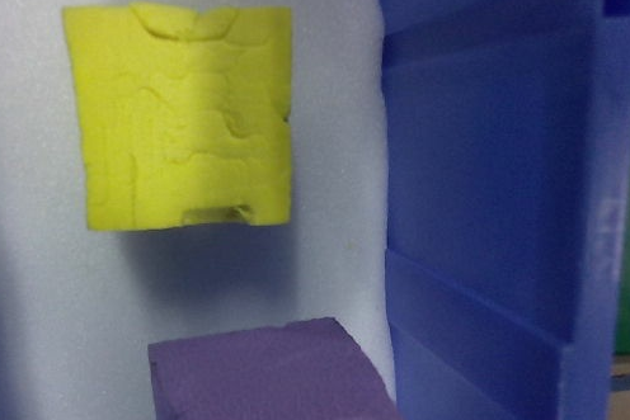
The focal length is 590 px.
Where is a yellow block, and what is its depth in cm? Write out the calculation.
Pixel: (186, 116)
Endpoints: (177, 6), (177, 226)
Size in the image = 226 - 6 = 220 px
True size ≈ 5.9 cm
Depth = focal length * true size / size in the image = 590 * 5.9 / 220 = 15.8 cm
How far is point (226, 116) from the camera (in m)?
0.162
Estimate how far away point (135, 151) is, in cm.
16.1
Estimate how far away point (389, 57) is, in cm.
21.9
